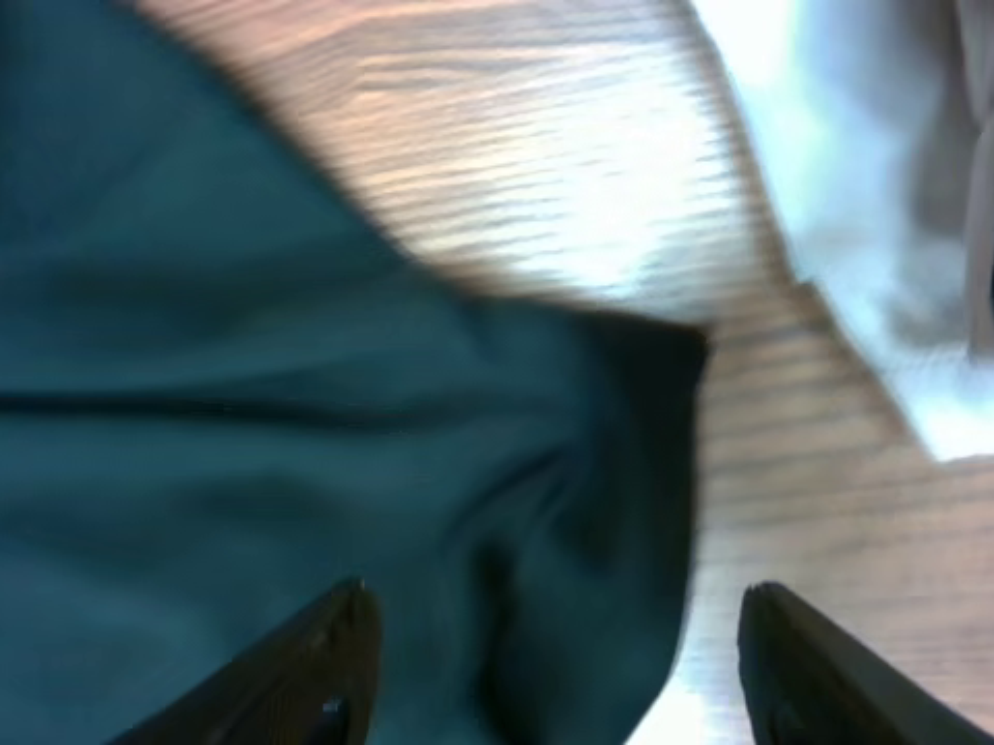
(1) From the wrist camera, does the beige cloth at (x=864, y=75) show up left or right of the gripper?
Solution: For the beige cloth at (x=864, y=75), it's right.
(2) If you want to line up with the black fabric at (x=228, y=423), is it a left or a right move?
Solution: That's left.
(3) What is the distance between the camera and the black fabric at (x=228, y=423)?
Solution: The black fabric at (x=228, y=423) sits about 9.1 inches away.
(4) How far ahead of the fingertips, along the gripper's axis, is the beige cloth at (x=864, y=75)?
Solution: Close to 2.5 inches.
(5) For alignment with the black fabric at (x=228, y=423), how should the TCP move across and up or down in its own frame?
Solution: Aligning the claw with the black fabric at (x=228, y=423) in the gripper's frame takes 4.5 inches left and 1.6 inches down.
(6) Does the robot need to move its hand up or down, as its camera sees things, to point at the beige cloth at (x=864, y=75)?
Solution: In the picture, up.
